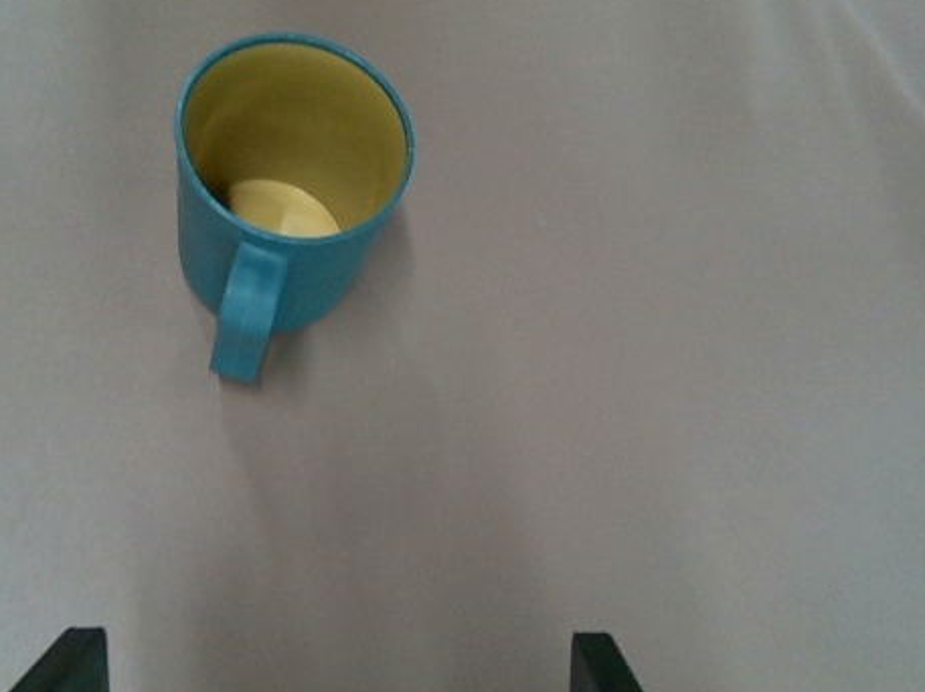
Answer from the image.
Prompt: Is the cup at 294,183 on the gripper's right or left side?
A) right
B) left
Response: B

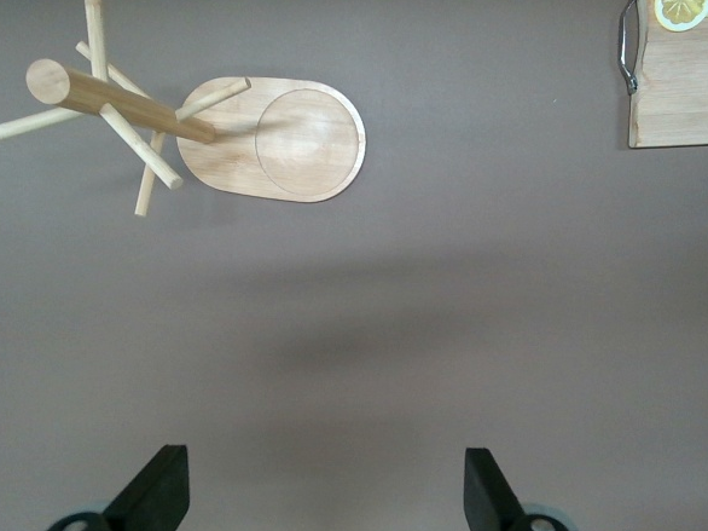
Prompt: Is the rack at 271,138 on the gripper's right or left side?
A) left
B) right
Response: A

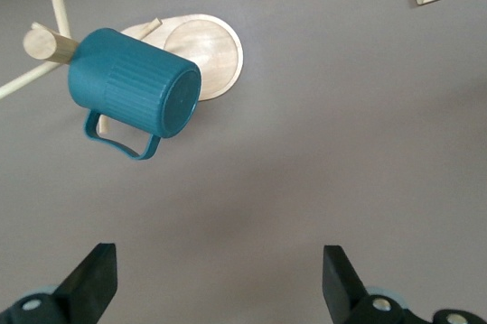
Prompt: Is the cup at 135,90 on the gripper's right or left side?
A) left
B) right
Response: A

